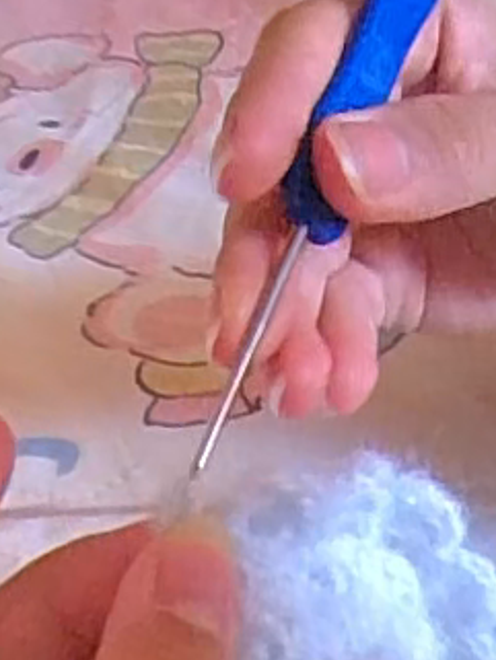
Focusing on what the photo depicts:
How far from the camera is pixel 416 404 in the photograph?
27.7 centimetres

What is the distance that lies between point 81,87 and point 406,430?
8.98 inches

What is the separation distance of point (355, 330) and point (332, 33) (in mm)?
47

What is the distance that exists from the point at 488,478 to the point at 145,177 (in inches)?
6.68

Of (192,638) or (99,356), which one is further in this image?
(99,356)

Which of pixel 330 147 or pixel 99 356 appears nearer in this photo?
pixel 330 147

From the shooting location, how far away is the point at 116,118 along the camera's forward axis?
16.28 inches

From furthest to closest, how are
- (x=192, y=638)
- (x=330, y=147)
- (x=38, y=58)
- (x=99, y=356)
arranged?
(x=38, y=58) > (x=99, y=356) > (x=330, y=147) > (x=192, y=638)

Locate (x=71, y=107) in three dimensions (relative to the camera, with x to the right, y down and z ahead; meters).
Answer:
(-0.066, -0.083, 0.428)

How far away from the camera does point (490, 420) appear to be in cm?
27.5

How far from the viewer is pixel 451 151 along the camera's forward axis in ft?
0.569

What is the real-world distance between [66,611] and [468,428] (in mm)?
144

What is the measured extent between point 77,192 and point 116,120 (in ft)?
0.142

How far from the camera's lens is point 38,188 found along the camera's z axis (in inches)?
15.25

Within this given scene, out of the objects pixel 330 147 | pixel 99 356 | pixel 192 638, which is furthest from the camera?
pixel 99 356

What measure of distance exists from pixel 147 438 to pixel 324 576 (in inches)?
5.15

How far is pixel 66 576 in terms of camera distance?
0.497 ft

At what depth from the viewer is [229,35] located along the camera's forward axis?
1.478 ft

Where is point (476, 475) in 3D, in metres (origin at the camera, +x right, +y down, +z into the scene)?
(0.052, 0.034, 0.263)

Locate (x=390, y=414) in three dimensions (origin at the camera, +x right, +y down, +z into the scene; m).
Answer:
(0.034, 0.020, 0.274)

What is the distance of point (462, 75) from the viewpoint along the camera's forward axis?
206mm

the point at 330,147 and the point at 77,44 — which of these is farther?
the point at 77,44

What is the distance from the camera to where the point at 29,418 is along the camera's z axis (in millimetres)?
299
